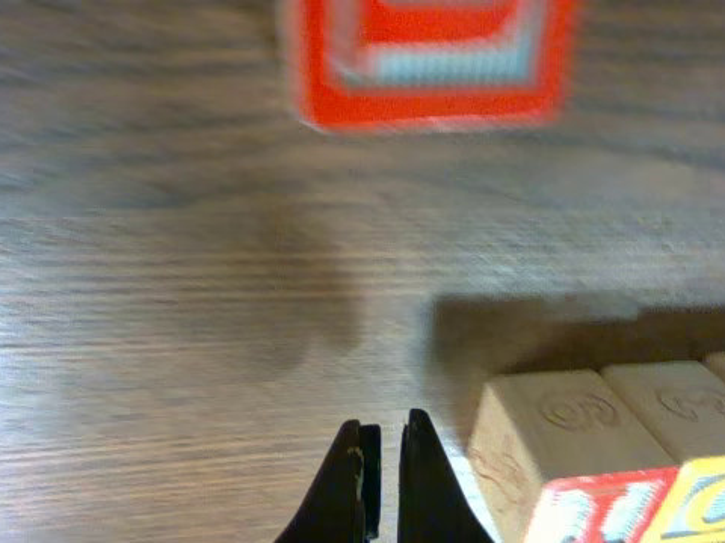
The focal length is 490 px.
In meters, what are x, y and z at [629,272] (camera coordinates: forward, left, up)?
(0.109, -0.060, 0.000)

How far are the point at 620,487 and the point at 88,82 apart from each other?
119 millimetres

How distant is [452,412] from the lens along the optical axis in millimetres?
121

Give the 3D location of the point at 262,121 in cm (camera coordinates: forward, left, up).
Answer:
(8.1, 1.7, 2.5)

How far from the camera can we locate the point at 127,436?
0.11 m

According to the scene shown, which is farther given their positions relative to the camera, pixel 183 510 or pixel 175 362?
pixel 183 510

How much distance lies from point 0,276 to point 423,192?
0.08m

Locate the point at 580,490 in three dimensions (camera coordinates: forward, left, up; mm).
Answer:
(94, -43, -43)

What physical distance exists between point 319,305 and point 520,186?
1.82 inches

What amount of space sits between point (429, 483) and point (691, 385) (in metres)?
0.09

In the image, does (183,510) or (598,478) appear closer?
(598,478)

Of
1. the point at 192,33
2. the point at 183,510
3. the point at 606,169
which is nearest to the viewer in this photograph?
the point at 192,33

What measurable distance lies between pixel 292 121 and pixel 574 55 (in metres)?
0.05

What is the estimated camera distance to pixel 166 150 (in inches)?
3.20

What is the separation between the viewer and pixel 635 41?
85mm

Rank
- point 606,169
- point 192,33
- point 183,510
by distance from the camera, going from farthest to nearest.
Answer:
1. point 183,510
2. point 606,169
3. point 192,33

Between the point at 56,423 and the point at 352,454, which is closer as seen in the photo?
the point at 352,454

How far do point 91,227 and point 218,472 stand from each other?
0.07 metres

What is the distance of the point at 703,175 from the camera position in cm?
10.0

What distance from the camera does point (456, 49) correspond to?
52mm

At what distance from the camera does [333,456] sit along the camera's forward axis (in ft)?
0.25

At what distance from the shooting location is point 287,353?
10.5 cm

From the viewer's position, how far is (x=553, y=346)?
0.12 m
